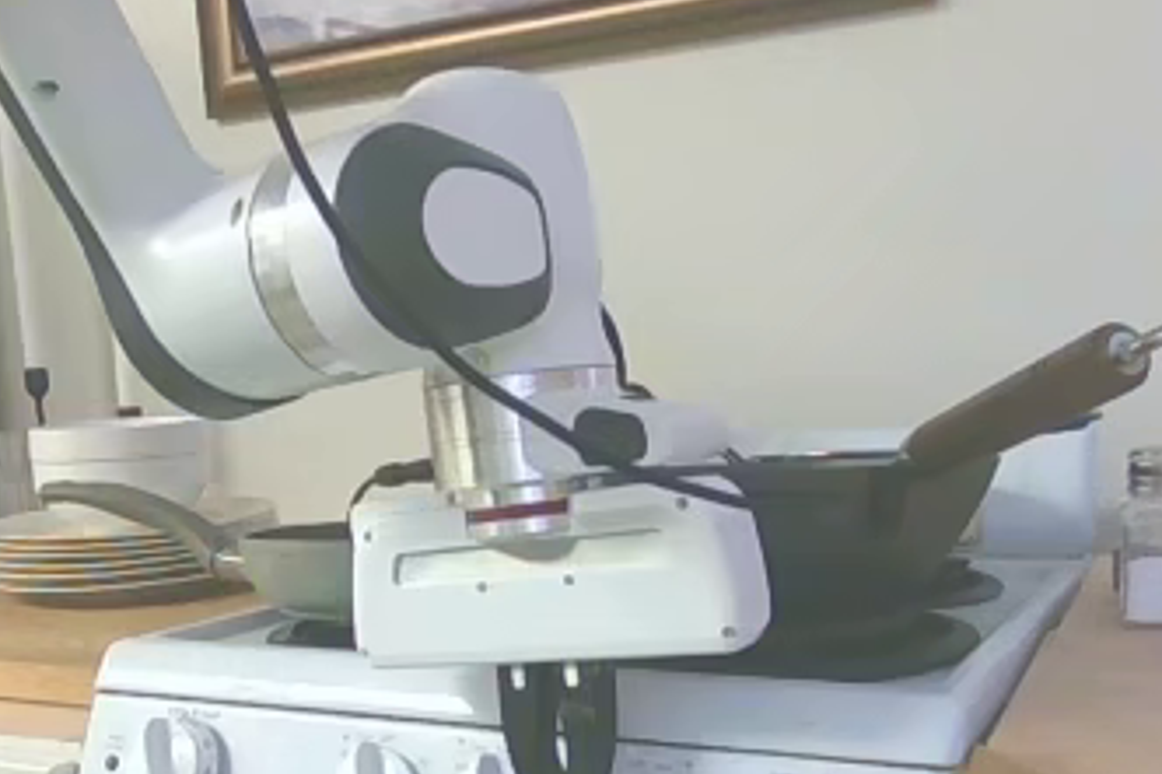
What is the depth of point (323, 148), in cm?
51.1
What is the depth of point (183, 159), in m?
0.575
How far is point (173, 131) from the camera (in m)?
0.570
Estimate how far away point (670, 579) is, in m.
0.571
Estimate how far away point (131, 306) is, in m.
0.561
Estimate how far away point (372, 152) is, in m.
0.498
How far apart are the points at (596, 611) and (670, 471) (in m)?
0.068
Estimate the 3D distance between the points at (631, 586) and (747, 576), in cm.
4.8
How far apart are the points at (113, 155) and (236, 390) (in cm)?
10.2
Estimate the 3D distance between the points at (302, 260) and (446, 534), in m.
0.164
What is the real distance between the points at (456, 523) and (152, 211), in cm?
18.4
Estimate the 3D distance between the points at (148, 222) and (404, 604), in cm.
20.2
